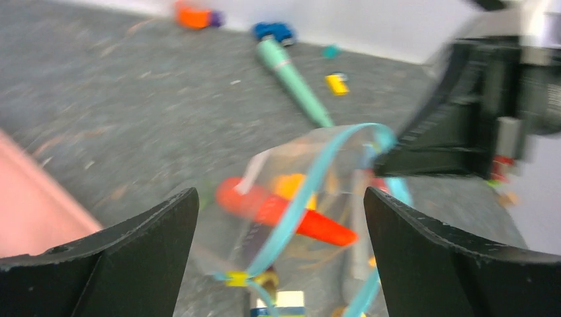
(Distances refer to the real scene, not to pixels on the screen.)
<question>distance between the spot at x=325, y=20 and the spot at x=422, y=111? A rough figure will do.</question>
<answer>The spot at x=325, y=20 and the spot at x=422, y=111 sit about 55cm from each other.</answer>
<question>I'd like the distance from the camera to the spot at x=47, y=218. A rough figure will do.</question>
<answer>Relative to the camera, the spot at x=47, y=218 sits at a depth of 34cm.</answer>
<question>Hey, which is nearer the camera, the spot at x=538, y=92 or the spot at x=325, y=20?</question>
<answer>Between the spot at x=538, y=92 and the spot at x=325, y=20, the one that comes first in depth is the spot at x=538, y=92.</answer>
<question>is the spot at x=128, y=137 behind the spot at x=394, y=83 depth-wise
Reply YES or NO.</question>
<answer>NO</answer>
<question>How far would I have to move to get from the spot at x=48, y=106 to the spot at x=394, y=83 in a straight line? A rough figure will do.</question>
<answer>A string stretched from the spot at x=48, y=106 to the spot at x=394, y=83 would measure 74cm.</answer>
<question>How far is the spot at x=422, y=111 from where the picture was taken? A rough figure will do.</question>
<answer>The depth of the spot at x=422, y=111 is 23cm.</answer>
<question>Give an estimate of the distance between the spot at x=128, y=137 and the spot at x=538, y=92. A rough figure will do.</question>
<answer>Measured in 3D, the distance from the spot at x=128, y=137 to the spot at x=538, y=92 is 46cm.</answer>
